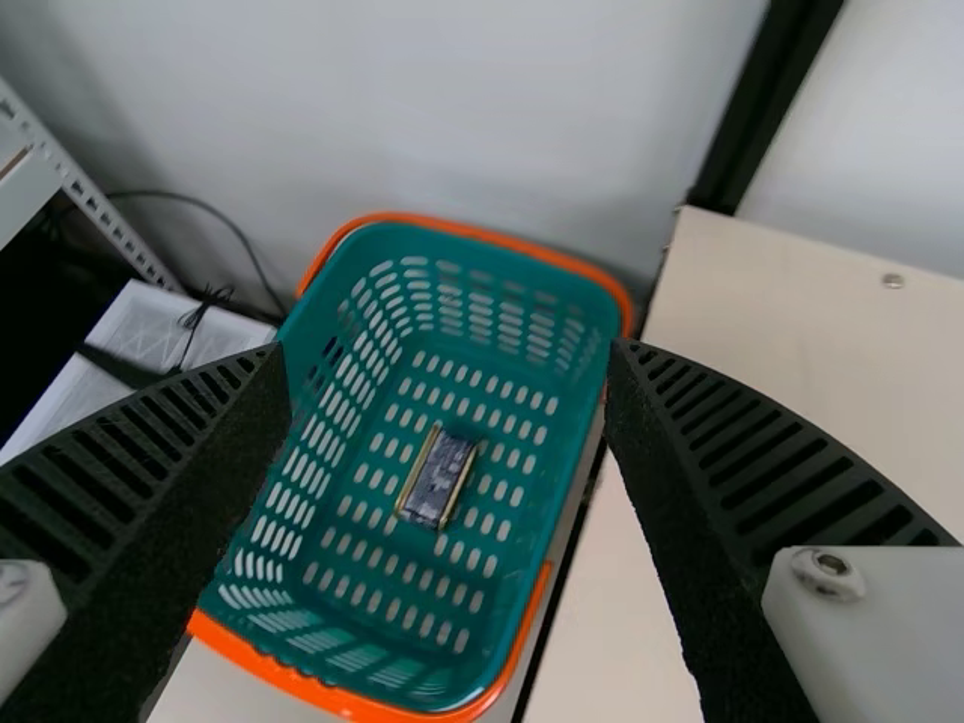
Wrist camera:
1. Give your best guess for how wide the small flat can is. Measure in cm.
5.2 cm
2. The small flat can — how long is it? Measure in cm.
9.5 cm
